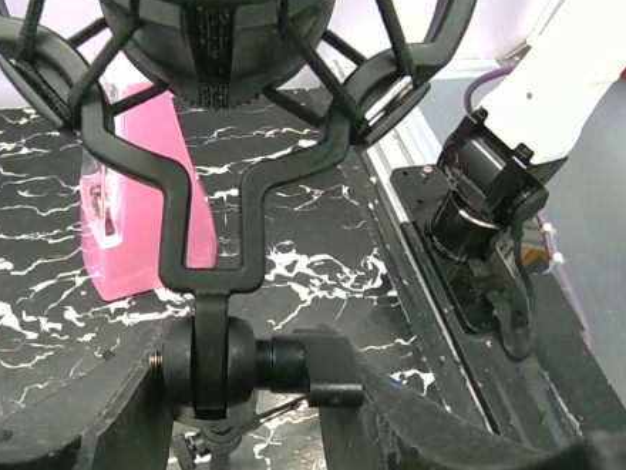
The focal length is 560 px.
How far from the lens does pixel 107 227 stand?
0.413 m

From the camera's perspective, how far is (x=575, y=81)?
39.8 centimetres

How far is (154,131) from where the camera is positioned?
366mm

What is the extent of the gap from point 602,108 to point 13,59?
80.0cm

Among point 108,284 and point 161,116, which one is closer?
point 161,116

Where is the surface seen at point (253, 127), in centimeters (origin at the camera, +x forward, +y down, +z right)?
(62.3, -11.8, -6.7)

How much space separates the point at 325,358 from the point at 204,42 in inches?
2.64

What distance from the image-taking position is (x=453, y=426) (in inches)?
3.26

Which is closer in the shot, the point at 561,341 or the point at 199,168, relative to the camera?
the point at 561,341

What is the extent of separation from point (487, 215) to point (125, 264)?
11.68 inches

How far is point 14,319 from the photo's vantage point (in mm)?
429

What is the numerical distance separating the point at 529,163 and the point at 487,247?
117 millimetres

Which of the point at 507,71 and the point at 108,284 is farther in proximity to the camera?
the point at 507,71

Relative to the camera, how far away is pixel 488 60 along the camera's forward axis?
2.598ft

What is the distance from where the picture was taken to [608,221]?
0.639 meters

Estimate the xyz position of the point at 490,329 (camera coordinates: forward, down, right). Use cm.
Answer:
(51.4, 8.6, 15.8)

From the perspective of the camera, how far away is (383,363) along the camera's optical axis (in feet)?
1.547
